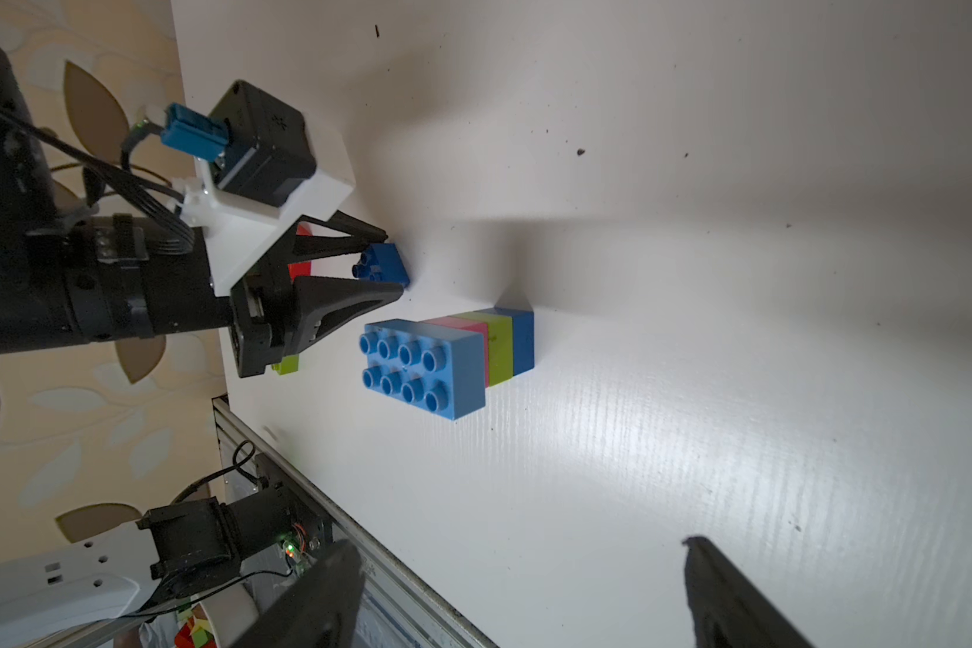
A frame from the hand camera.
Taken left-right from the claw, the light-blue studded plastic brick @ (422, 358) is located 0.039 m left.
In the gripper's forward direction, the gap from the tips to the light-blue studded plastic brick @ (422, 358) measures 0.087 m.
